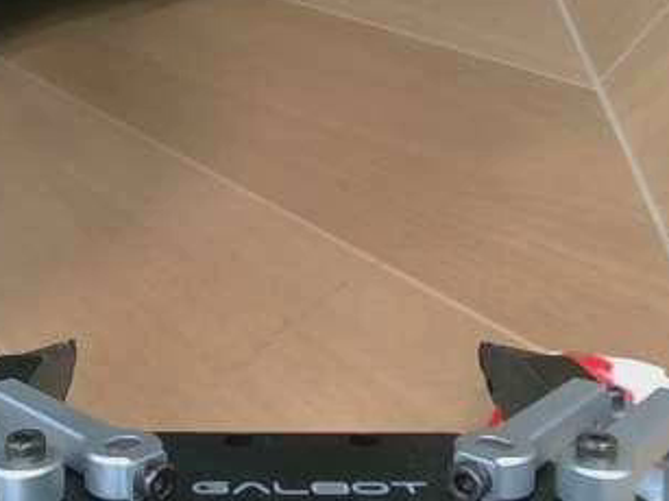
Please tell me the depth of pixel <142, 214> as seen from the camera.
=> 451 mm
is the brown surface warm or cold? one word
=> Unknown
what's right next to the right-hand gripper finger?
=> A red and white object is next to the right finger, partly hidden behind it.
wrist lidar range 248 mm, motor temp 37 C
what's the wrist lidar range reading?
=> The wrist lidar range reads 248 mm.
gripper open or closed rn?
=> Open, fingers wide apart
